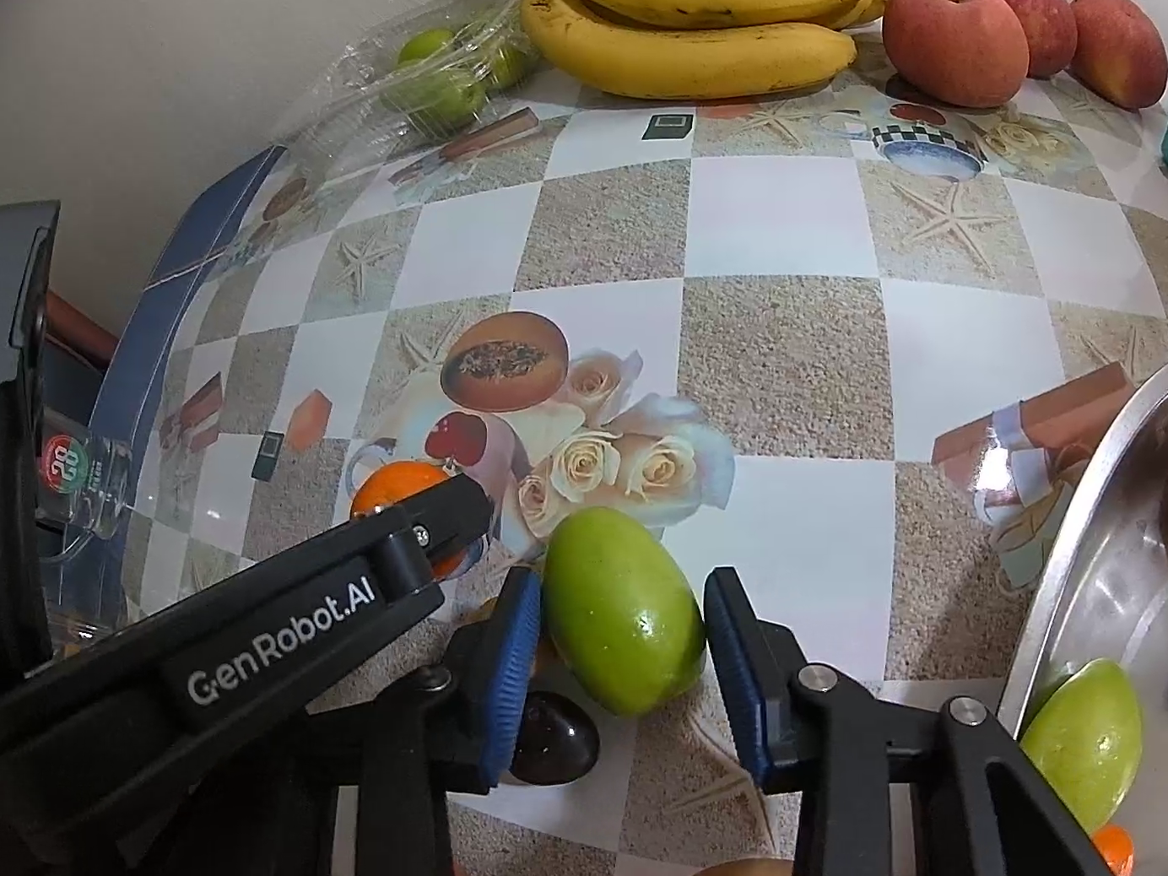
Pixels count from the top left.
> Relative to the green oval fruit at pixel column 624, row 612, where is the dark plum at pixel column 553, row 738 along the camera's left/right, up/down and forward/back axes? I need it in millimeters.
left: 18; down: 39; forward: 9
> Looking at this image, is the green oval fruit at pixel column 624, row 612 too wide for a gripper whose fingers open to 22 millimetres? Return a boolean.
True
